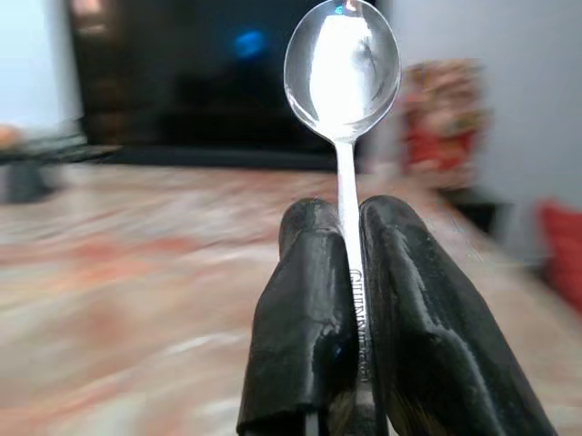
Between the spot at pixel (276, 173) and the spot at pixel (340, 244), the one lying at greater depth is the spot at pixel (276, 173).
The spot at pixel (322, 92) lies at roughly 131 mm from the camera.
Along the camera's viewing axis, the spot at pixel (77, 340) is 291 mm out.
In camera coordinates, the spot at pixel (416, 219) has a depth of 84 mm.
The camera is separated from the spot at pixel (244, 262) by 414 mm.
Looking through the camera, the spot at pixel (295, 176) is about 858 mm away.
